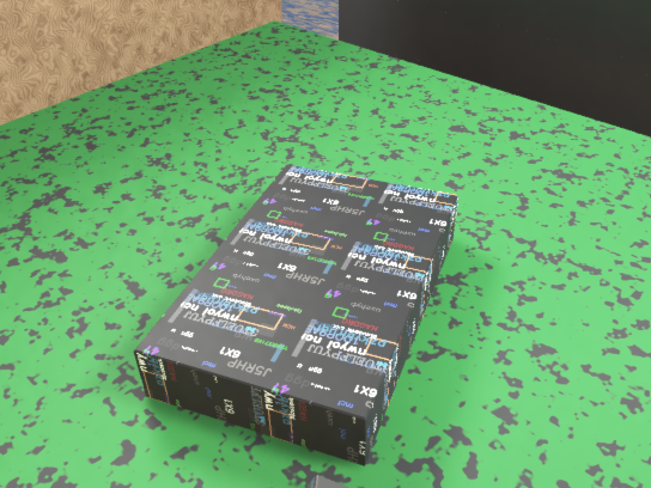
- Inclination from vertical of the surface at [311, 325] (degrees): 90
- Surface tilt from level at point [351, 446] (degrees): 90
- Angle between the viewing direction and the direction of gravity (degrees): 52
